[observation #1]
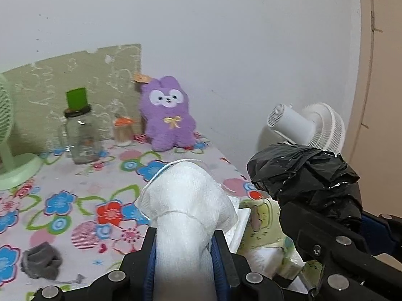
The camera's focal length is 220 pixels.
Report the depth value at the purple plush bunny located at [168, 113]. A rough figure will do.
Close to 22 in.

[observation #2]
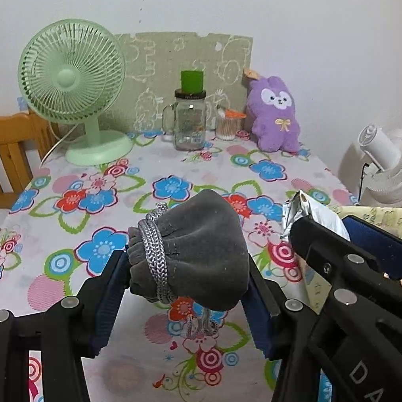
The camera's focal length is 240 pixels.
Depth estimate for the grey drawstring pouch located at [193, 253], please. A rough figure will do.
The camera is 4 in from the grey drawstring pouch located at [193, 253].

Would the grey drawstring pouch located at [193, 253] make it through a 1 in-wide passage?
No

